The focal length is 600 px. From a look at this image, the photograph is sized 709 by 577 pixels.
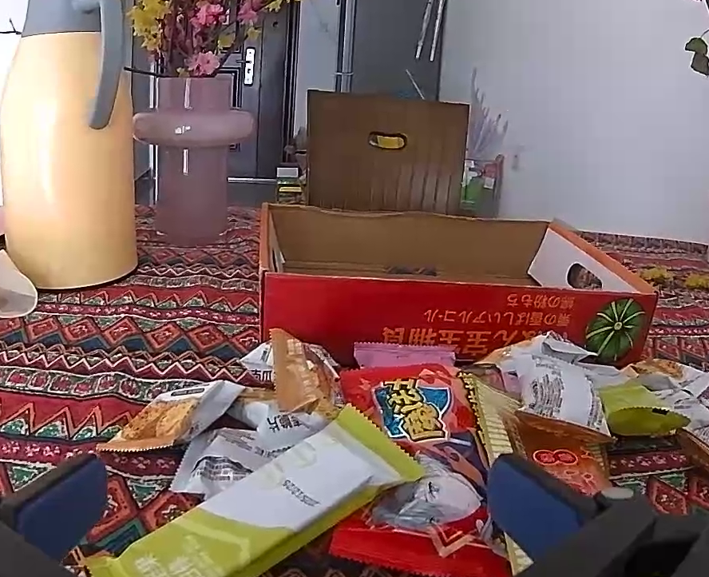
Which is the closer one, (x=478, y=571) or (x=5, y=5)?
(x=478, y=571)

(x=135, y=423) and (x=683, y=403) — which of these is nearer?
(x=135, y=423)

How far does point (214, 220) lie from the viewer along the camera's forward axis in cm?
70.1

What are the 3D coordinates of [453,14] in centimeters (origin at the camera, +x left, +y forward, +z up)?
(-54.9, 290.8, 144.7)

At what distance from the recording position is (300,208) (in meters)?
0.616

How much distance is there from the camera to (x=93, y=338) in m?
0.441

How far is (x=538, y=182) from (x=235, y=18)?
5.108ft

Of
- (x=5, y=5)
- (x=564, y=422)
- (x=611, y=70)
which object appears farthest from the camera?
(x=5, y=5)

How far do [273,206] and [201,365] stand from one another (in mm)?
239

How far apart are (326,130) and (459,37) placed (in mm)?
1783

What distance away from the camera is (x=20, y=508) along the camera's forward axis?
9.0 centimetres

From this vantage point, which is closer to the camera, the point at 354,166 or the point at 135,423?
the point at 135,423

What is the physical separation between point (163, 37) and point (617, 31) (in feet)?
4.295

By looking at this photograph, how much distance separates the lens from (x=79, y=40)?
46.5 centimetres

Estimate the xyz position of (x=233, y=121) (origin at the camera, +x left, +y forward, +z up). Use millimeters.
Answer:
(138, 668, 195)

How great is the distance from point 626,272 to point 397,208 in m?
0.963

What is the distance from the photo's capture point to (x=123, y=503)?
271 mm

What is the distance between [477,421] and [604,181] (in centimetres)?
142.0

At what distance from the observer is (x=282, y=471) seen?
262 millimetres

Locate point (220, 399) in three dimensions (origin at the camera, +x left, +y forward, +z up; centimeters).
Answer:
(7.6, 33.0, -6.3)

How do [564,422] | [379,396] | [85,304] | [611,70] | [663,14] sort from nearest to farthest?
[564,422] < [379,396] < [85,304] < [663,14] < [611,70]

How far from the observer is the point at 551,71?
185.1 centimetres

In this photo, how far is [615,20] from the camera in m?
1.422
